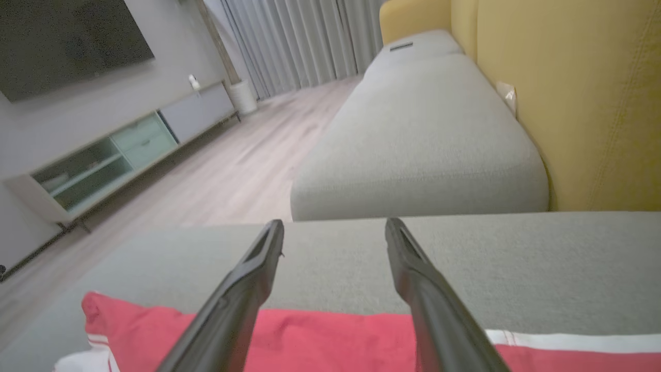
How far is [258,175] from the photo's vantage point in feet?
5.33

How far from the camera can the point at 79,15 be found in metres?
1.82

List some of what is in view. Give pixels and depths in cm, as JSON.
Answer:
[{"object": "dark wall screen", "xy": [67, 41], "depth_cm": 175.4}]

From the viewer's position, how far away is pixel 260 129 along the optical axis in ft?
8.40

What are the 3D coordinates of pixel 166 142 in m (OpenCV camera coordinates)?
(-1.436, -0.553, 2.193)

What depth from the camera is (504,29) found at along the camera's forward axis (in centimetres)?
73.0

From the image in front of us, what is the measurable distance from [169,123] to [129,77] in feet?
2.01

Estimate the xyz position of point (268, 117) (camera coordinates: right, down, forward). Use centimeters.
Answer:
(-70.2, -101.2, 287.9)

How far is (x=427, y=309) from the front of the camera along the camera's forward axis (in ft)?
0.22

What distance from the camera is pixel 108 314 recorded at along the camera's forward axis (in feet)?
1.01

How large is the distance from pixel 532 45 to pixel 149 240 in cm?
95.0

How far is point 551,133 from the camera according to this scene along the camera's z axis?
1.528 feet

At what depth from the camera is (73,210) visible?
1637 millimetres

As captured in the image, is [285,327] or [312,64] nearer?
[285,327]

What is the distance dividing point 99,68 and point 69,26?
1.073 feet

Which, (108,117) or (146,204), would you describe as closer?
(146,204)

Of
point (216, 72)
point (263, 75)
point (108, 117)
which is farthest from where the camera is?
point (263, 75)

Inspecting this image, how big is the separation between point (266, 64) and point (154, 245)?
3854 millimetres
